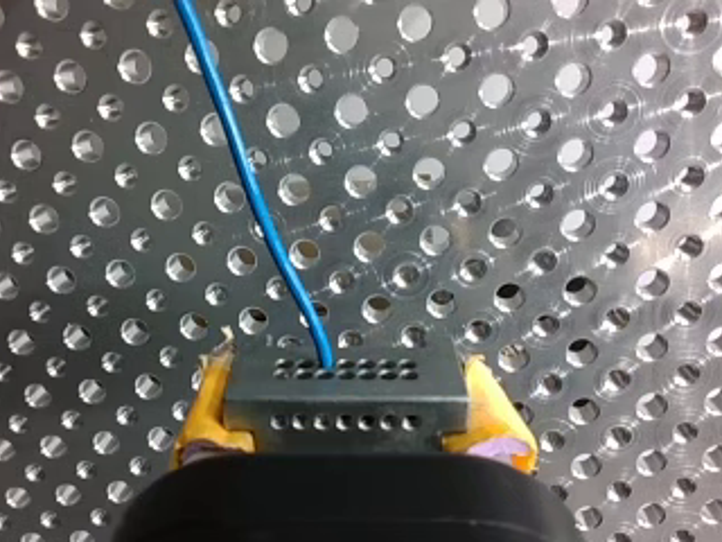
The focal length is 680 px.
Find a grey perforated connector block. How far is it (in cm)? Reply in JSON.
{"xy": [375, 405], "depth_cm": 11.2}
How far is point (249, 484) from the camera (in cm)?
8.1
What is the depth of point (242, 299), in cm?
21.5
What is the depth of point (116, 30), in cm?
19.3
